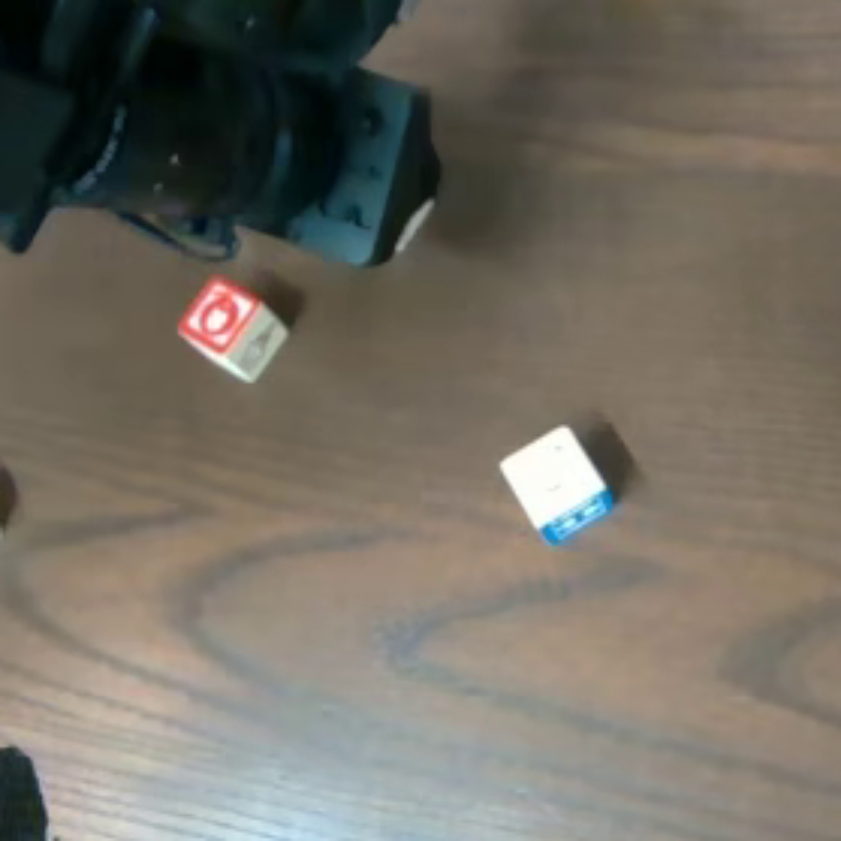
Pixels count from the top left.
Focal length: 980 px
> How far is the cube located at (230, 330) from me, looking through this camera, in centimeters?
42.1 cm
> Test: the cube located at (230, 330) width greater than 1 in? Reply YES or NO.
YES
